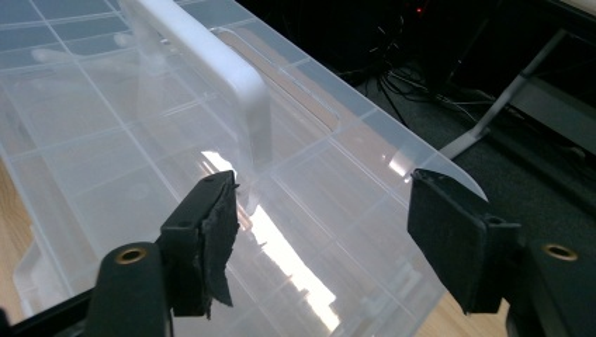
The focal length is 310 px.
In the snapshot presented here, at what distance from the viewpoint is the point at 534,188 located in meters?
1.384

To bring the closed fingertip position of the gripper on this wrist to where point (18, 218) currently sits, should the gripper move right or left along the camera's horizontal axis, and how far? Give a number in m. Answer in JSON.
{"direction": "left", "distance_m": 0.273}

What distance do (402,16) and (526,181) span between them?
1.031 meters

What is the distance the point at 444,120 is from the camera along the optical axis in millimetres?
1607

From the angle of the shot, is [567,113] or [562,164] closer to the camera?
[567,113]

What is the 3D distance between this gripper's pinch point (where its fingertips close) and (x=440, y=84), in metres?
1.703

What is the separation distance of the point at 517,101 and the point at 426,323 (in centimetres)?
142.6

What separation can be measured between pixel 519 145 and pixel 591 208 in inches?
15.81

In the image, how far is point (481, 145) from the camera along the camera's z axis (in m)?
1.524

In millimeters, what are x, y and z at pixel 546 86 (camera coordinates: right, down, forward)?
(1024, -338, 1249)

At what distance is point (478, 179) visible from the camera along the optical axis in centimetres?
136.6

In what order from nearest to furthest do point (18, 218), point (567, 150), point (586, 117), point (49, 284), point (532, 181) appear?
1. point (49, 284)
2. point (18, 218)
3. point (586, 117)
4. point (532, 181)
5. point (567, 150)

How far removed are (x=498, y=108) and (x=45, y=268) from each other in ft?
5.401

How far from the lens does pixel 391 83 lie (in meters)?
1.749

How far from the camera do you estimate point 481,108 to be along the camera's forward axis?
168.9 cm

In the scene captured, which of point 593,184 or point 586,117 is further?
point 593,184

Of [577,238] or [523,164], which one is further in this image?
[523,164]

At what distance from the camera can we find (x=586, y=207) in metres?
1.361

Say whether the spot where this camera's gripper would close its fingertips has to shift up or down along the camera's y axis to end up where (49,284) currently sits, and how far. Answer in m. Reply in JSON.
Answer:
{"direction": "down", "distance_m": 0.072}

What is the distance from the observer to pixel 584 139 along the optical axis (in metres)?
1.223

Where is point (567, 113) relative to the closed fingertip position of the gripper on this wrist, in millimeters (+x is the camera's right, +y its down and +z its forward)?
(1077, -229, 1108)

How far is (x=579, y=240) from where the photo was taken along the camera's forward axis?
4.037 ft

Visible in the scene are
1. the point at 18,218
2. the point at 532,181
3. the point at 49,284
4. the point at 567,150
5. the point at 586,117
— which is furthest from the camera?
the point at 567,150

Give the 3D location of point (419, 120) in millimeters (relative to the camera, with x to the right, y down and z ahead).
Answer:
(629, -249, 1572)

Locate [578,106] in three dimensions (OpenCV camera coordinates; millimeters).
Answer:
(1110, -246, 1199)

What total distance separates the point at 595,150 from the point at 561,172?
0.311 meters

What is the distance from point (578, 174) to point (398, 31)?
115.4 centimetres
